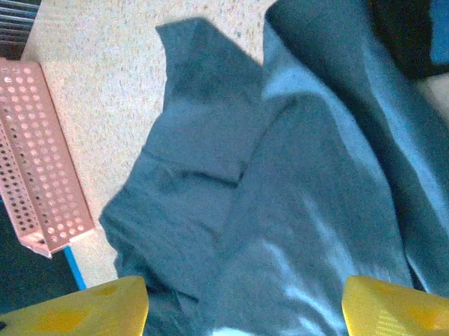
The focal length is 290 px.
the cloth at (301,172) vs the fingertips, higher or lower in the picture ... higher
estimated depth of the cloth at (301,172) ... 0.20 m
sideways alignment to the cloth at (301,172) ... right by 0.04 m
